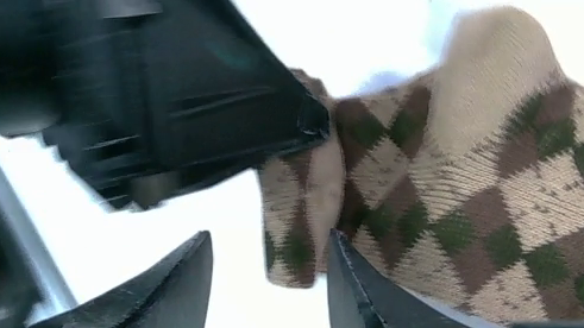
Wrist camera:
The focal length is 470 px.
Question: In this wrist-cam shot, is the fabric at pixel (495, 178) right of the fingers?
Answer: yes

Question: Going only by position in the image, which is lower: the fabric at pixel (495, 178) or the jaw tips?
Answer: In the image, the jaw tips appear lower than the fabric at pixel (495, 178).

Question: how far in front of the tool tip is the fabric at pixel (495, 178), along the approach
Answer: 0.5 in along the approach axis.

